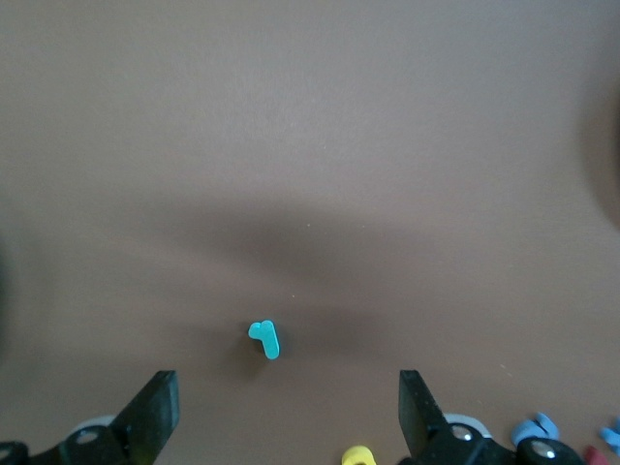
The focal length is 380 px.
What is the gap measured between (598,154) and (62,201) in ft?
1.16

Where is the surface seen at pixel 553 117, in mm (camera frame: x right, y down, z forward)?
(160, -79, 247)

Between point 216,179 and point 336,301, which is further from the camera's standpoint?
point 336,301

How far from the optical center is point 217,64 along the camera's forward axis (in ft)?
0.74

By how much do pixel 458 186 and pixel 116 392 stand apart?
274mm

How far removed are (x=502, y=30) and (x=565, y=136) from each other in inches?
3.21

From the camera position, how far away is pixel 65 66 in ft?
0.73

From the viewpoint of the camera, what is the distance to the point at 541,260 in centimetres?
26.4

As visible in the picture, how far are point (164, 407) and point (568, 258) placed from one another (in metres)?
0.27

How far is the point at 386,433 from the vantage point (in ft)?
0.92

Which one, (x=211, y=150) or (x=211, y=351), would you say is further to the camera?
(x=211, y=351)

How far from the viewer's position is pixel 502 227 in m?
0.26

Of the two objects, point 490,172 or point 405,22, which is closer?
point 405,22

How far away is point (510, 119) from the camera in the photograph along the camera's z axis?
0.24m

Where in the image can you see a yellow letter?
[357, 455]

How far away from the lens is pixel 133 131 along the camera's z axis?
0.755 feet

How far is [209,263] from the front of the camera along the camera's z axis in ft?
0.81

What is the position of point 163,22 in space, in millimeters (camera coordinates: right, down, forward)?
(-89, -127, 221)
